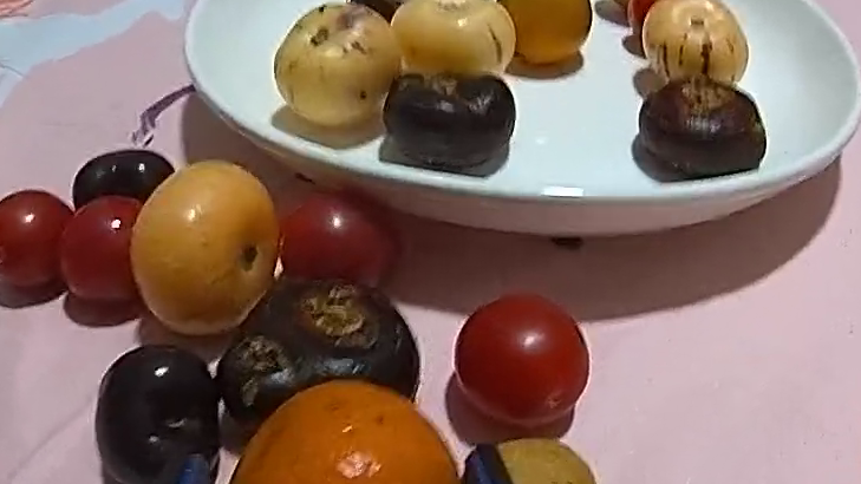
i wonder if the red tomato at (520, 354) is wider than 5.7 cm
No.
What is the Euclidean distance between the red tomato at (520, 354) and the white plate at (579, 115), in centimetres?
12.6 cm.
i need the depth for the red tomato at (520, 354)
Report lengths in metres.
0.151 m.
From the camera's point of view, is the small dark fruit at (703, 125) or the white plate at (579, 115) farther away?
The white plate.
